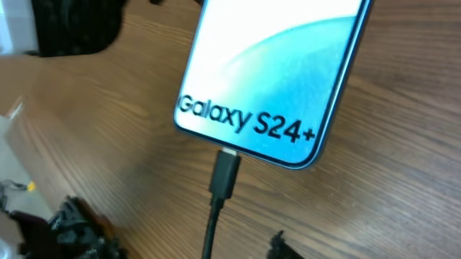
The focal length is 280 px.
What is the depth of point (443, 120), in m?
0.265
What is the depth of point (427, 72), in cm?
28.5
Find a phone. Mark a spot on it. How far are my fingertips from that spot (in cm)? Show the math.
Where the fingertips would meet: at (196, 253), depth ~ 9.5 cm
Phone: at (273, 48), depth ~ 11.6 cm
Ahead = object depth - fingertip depth = 11.6 - 9.5 = 2.1 cm
Right of the fingertips ~ 3.3 cm
Down from the fingertips ~ -7.9 cm
Distance = sqrt(ahead**2 + right**2 + down**2) = sqrt(2.1**2 + 3.3**2 + (-7.9)**2) = 8.8 cm
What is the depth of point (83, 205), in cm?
50.1
